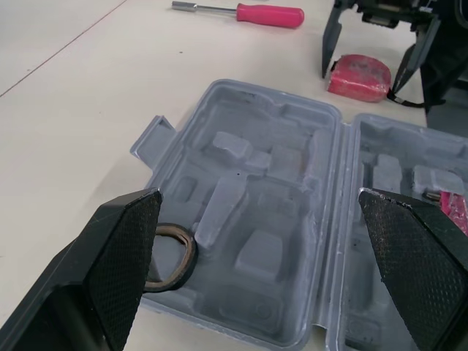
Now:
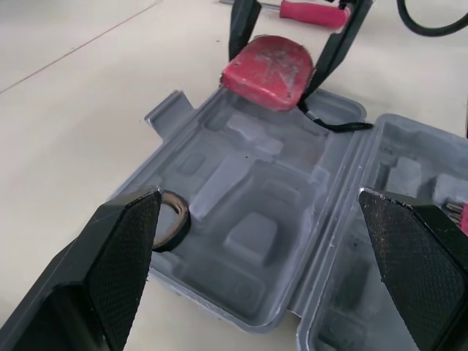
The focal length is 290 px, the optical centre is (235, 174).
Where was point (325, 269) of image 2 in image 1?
[337, 277]
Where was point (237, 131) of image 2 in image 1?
[224, 149]
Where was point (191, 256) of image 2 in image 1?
[206, 286]
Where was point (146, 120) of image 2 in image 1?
[132, 152]
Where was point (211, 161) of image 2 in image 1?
[205, 184]
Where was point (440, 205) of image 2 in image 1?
[421, 195]
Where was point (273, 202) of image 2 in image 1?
[273, 216]
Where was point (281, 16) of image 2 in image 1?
[238, 20]
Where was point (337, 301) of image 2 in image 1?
[350, 304]
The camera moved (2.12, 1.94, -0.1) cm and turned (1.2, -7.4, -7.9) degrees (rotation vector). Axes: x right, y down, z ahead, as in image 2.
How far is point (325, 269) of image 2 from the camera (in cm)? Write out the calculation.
In image 1: (337, 277)
Lens distortion: small
Without the rotation = (337, 277) rotated by (-1.2, 7.4, 7.9) degrees = (365, 306)
Shift in x = 365 − 325 = 40 px
Pixels from centre = 365 − 235 = 130 px
Depth = (focal length × move right − pixels from centre × move ahead) ÷ shift = (290 × 2.12 − 130 × (-0.1)) ÷ 40 = (614.8 − (-13)) ÷ 40 = 627.8 ÷ 40 = 15.7 cm
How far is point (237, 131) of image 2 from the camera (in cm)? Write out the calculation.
In image 1: (224, 149)
Lens distortion: small
Without the rotation = (224, 149) rotated by (-1.2, 7.4, 7.9) degrees = (265, 156)
Shift in x = 265 − 237 = 28 px
Pixels from centre = 265 − 235 = 30 px
Depth = (focal length × move right − pixels from centre × move ahead) ÷ shift = (290 × 2.12 − 30 × (-0.1)) ÷ 28 = (614.8 − (-3)) ÷ 28 = 617.8 ÷ 28 = 22.1 cm
